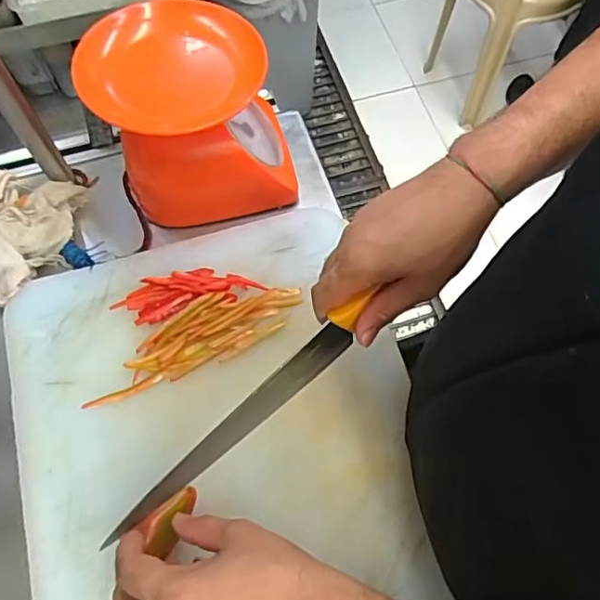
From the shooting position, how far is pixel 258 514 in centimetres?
46.1

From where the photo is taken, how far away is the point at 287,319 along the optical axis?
0.530 metres

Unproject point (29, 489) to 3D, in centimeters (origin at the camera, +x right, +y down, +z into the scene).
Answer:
(-22.4, 15.7, 47.7)

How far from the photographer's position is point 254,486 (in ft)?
1.541

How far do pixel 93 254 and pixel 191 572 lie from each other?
0.346 meters

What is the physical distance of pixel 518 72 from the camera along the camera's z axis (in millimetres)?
1840

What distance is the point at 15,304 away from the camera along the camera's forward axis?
545 millimetres

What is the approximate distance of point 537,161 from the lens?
0.351 metres

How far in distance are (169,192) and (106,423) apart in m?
0.234

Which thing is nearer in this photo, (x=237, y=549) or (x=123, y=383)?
(x=237, y=549)

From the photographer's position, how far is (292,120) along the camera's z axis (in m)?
0.680

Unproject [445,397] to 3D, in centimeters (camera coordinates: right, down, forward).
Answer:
(9.1, 6.0, 34.3)

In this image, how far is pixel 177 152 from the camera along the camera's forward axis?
0.549 meters

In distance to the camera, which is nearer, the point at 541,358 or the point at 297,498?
the point at 541,358

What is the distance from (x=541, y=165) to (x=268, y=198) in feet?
1.033

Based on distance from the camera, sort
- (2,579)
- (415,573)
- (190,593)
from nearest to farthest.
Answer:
(190,593) → (415,573) → (2,579)

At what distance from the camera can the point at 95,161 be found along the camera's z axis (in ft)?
2.141

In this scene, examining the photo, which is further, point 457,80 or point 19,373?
point 457,80

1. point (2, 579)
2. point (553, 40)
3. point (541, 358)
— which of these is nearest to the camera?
point (541, 358)

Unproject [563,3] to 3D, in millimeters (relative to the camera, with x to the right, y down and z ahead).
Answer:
(659, -742, 1362)

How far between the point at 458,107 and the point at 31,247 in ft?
5.487

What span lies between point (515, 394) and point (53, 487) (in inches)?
15.29

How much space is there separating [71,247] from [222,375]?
216 mm
